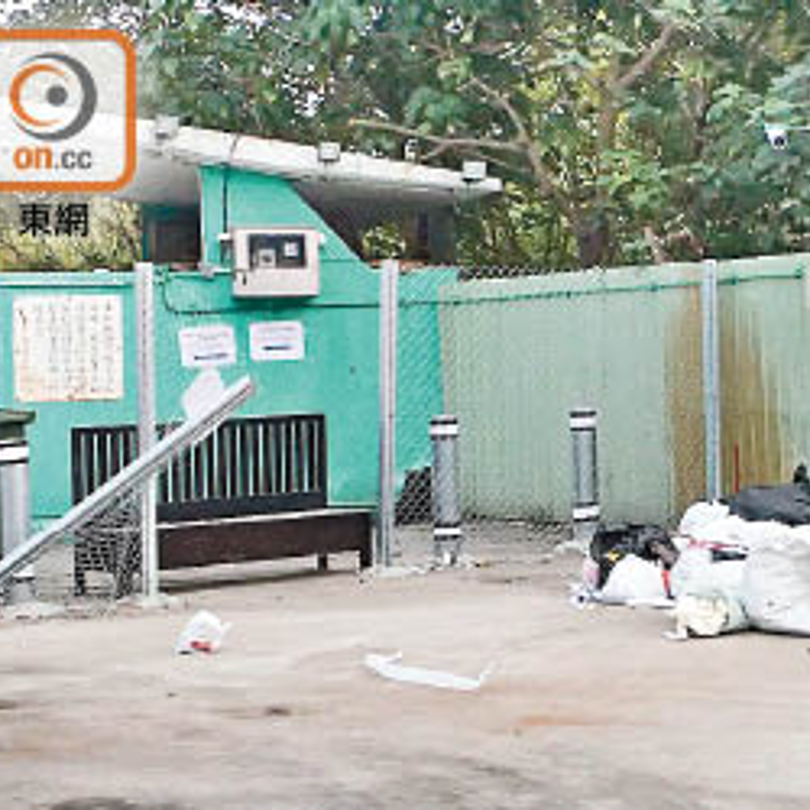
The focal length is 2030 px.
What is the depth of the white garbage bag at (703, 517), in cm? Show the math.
Edges: (680, 533), (720, 502)
True span ≈ 29.6 cm
Span in the image = sqrt((720 - 680)^2 + (533 - 502)^2) = 51 px
Depth = focal length * true span / span in the image = 2030 * 29.6 / 51 = 1178.2 cm
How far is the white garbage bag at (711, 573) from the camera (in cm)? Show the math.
Edges: (671, 573), (743, 573)
True span ≈ 37.0 cm
Span in the image = 743 - 671 = 72 px
Depth = focal length * true span / span in the image = 2030 * 37.0 / 72 = 1043.2 cm
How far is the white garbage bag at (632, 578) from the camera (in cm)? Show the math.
Edges: (595, 593), (667, 593)
True span ≈ 38.5 cm
Span in the image = 667 - 595 = 72 px
Depth = focal length * true span / span in the image = 2030 * 38.5 / 72 = 1085.5 cm
